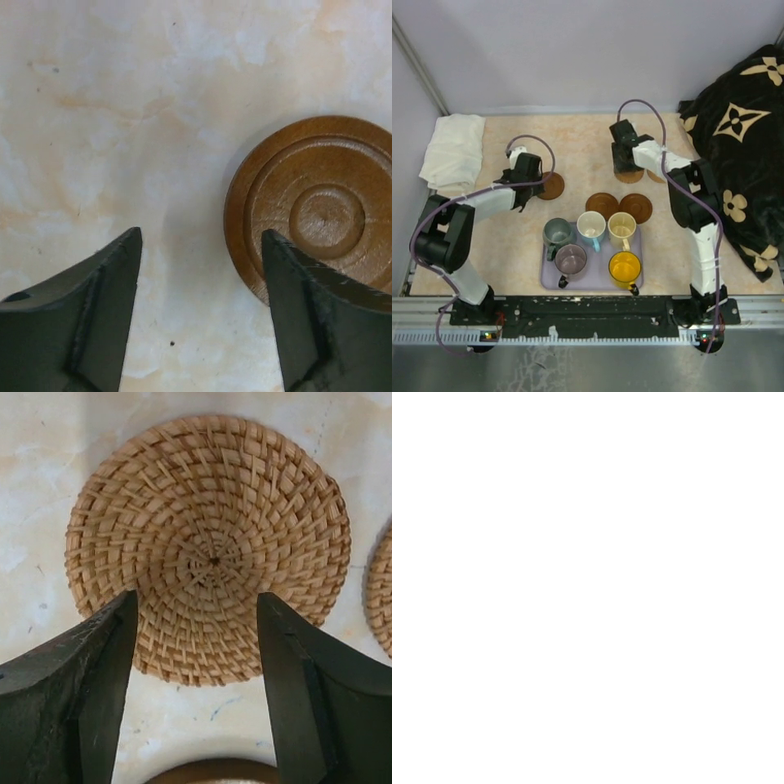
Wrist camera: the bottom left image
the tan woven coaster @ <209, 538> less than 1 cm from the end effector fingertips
No.
